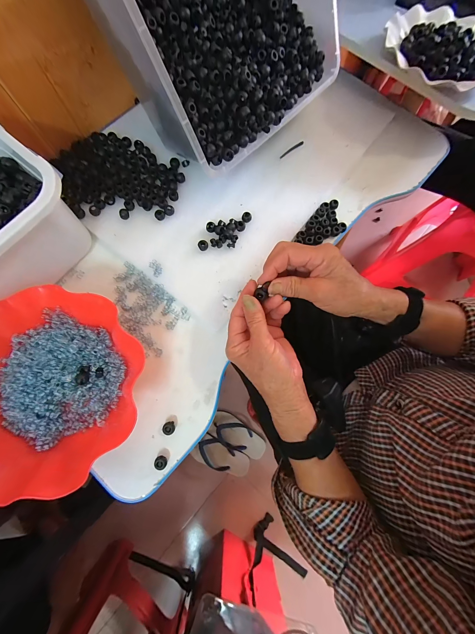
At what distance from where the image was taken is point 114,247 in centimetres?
37.7

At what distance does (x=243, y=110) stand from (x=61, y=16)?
252 millimetres

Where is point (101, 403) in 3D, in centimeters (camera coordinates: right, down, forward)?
(-17.6, 11.2, 31.6)

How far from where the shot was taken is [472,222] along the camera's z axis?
621 mm

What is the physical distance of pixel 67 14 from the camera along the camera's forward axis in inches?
12.13

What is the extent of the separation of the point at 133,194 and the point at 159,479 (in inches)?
16.16

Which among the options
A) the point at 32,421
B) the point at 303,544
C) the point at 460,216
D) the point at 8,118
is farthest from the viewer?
the point at 460,216

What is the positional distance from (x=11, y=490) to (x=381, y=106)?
0.797m

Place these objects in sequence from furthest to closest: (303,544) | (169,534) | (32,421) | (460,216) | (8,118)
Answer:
(169,534) > (460,216) > (8,118) > (32,421) > (303,544)

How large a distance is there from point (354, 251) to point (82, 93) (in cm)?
110.9

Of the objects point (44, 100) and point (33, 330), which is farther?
point (44, 100)

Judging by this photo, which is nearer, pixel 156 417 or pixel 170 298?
pixel 156 417

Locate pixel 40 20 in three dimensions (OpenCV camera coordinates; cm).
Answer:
(-24.1, -36.2, 30.0)

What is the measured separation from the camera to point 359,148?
433 mm

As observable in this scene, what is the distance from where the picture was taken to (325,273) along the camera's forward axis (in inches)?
10.39

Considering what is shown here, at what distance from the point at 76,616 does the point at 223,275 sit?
93.6 centimetres

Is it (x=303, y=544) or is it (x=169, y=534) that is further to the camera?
(x=169, y=534)

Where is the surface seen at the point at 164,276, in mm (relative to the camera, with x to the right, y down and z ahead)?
(-108, -60, 363)

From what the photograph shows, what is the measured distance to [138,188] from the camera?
38.8 cm

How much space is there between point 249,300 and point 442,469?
23.0 cm

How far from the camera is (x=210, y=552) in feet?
2.802

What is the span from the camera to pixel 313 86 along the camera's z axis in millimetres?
382

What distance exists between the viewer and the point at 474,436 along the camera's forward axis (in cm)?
19.9
